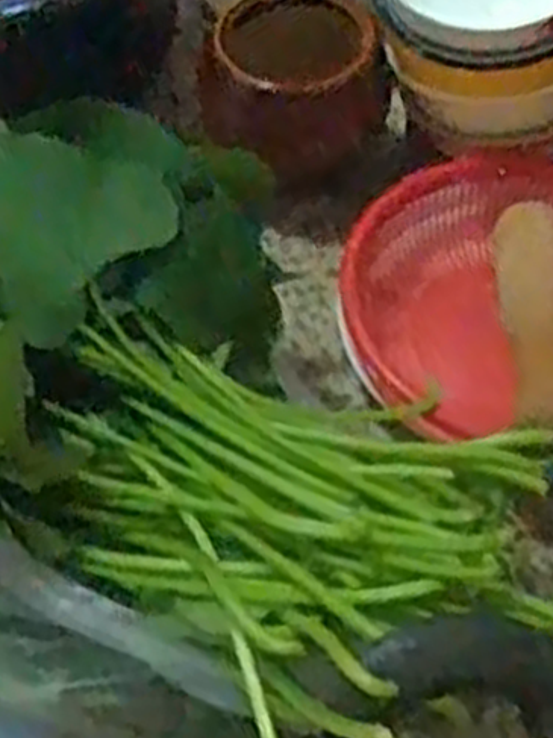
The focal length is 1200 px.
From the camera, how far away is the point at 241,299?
54.9 cm

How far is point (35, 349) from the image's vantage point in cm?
51.4

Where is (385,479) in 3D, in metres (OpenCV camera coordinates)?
(0.044, 0.044, 0.504)

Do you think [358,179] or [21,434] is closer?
[21,434]

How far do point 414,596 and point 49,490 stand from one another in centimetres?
15.4

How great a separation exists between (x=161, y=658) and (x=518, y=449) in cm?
17.0

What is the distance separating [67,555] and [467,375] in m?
0.24

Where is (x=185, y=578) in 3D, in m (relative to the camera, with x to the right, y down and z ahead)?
(-0.037, 0.082, 0.488)

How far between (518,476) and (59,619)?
7.60 inches

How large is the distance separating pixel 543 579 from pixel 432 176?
0.21 m

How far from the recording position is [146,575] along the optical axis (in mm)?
495

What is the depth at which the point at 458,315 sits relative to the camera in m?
0.64

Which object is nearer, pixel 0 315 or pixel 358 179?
pixel 0 315

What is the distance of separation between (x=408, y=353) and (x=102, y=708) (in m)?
0.24

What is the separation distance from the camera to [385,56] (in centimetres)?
63.9

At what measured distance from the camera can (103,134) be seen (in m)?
0.54

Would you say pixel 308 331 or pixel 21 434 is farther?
pixel 308 331

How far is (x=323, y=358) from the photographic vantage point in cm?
64.5

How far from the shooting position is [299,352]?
65.1 cm

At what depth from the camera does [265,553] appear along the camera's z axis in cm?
48.3

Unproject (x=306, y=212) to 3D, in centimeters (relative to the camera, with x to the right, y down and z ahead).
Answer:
(1.8, -9.2, 70.5)
